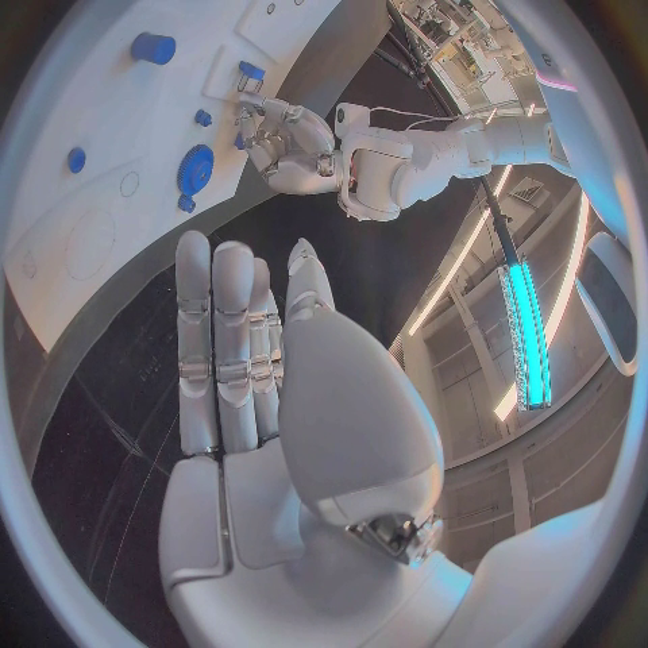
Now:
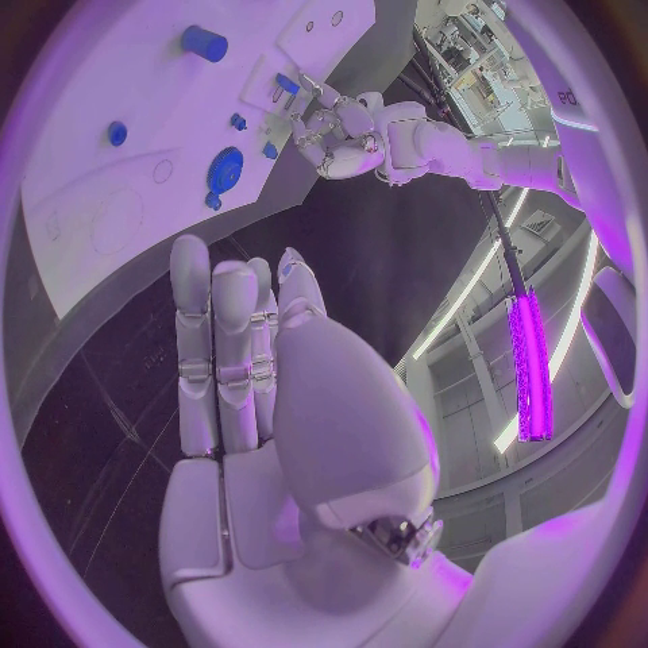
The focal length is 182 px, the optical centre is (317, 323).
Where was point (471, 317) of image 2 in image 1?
[464, 288]
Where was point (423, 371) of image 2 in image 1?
[419, 347]
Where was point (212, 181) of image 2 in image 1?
[183, 183]
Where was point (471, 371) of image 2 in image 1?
[467, 342]
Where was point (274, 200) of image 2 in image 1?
[254, 192]
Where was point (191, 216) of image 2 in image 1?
[165, 223]
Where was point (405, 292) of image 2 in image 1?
[396, 269]
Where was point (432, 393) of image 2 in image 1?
[430, 367]
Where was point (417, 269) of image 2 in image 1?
[407, 245]
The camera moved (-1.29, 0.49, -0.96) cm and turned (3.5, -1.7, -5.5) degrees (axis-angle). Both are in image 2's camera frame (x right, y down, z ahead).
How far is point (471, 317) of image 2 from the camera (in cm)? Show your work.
In image 1: (464, 288)
Lens distortion: too large to triangulate
Depth ≈ 249.2 cm
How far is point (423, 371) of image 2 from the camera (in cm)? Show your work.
In image 1: (419, 347)
Lens distortion: too large to triangulate
Depth ≈ 248.6 cm
